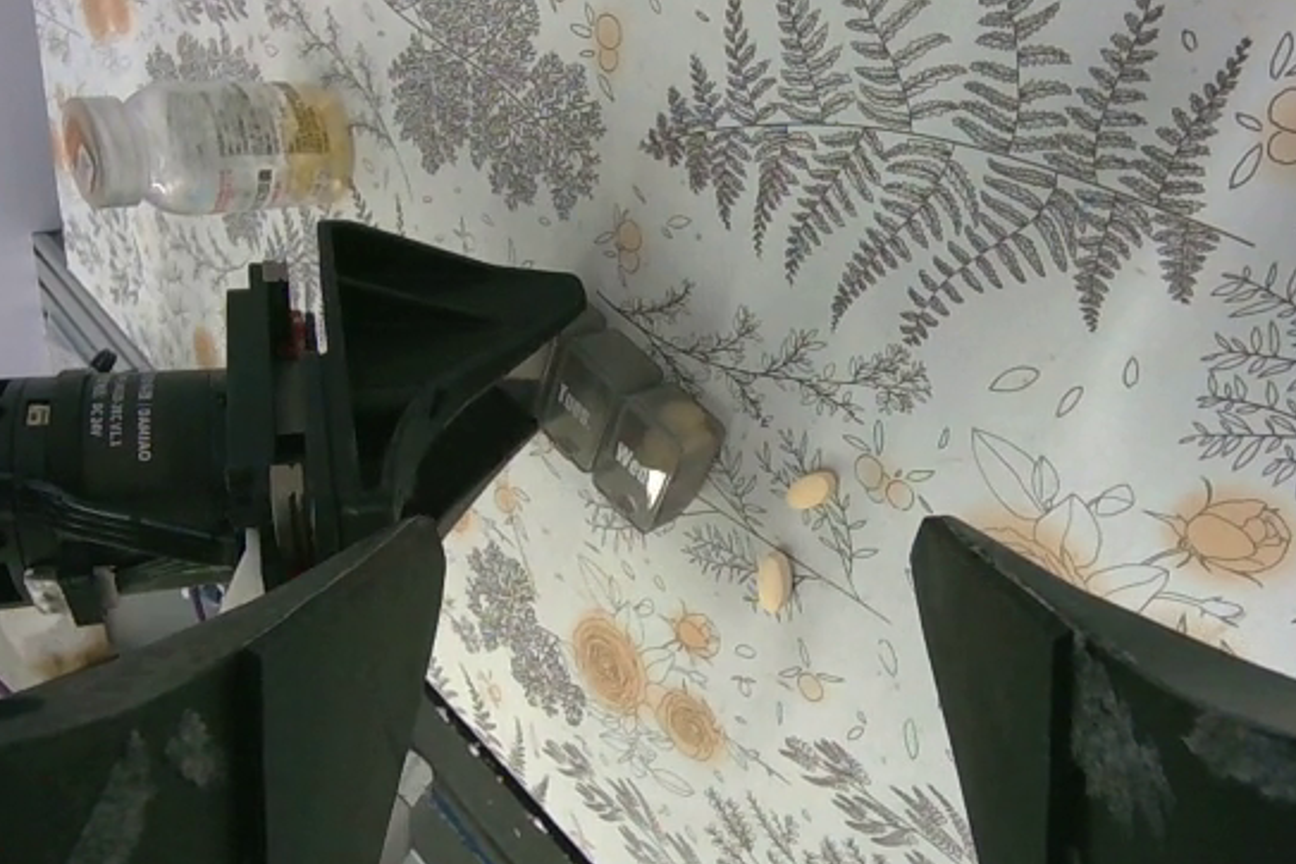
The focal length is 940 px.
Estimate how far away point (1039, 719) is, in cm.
9.9
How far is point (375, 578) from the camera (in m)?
0.121
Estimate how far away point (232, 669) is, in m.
0.087
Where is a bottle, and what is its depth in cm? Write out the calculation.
Position in the image: (187, 149)
Edges: (207, 82), (207, 213)
Apparent size = 213 - 82 = 131 px
Physical size ≈ 4.9 cm
Distance from the camera = focal length * physical size / apparent size = 940 * 4.9 / 131 = 35.2 cm
